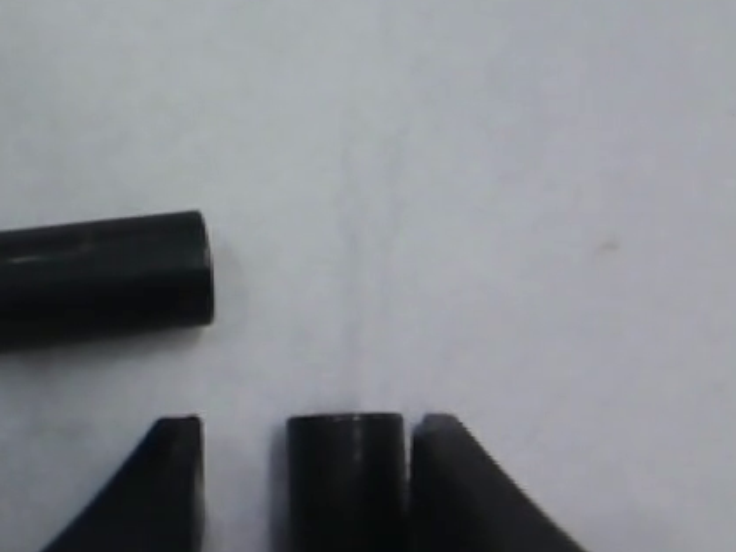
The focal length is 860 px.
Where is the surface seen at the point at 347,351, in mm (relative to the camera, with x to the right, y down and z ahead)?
(-4, 13, 150)

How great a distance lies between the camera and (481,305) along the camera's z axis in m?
0.158

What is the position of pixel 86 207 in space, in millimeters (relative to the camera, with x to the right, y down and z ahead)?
(-47, -11, 141)

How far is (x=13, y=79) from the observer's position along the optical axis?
0.140 meters

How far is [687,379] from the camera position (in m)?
0.168

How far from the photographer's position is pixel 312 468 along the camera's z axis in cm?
13.2

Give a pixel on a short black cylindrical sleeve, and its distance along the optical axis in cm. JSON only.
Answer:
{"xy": [349, 537], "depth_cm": 12.9}

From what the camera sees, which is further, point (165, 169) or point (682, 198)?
point (682, 198)

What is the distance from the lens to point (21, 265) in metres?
0.123

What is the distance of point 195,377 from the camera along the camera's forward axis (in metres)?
0.143

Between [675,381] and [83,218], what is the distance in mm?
111

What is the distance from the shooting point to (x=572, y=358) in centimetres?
16.2

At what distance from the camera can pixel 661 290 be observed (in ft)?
0.553

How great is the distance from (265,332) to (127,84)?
0.049 metres

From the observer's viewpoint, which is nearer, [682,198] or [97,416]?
[97,416]

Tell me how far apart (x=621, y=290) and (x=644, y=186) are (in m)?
0.021

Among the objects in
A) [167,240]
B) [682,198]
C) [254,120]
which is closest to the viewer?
[167,240]

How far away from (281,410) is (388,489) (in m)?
0.025
